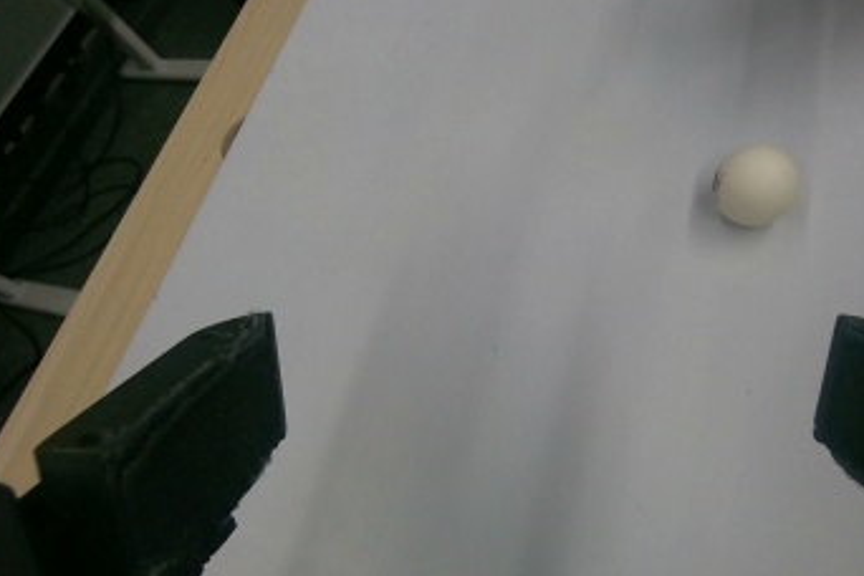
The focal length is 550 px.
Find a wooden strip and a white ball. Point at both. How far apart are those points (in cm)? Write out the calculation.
Wooden strip: at (69, 382), depth: about 39.4 cm
White ball: at (754, 185), depth: about 26.4 cm
Difference across the image: about 45.0 cm
Depth difference = 39.4 - 26.4 = 13.0 cm
Total distance = sqrt(difference across the image^2 + depth difference^2) = sqrt(45.0^2 + 13.0^2) = 46.8 cm
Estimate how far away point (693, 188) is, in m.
0.311
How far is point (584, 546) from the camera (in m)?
0.250
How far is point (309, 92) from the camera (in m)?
0.426
